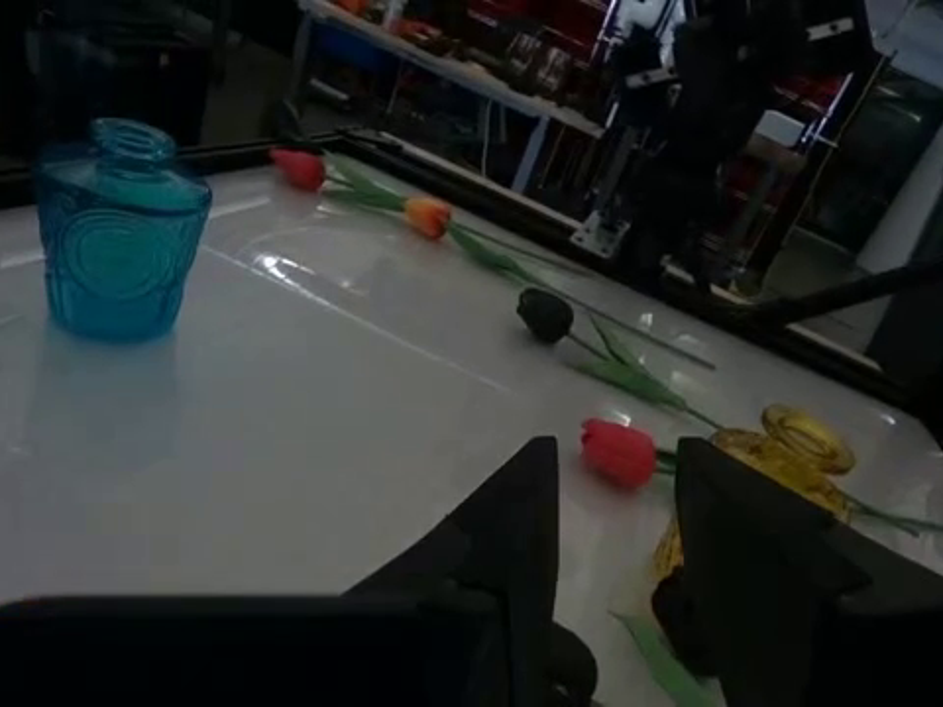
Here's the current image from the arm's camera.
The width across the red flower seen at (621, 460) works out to 3.1 centimetres.
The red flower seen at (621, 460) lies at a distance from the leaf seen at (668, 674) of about 13.6 centimetres.
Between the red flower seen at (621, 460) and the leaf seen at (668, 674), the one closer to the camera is the leaf.
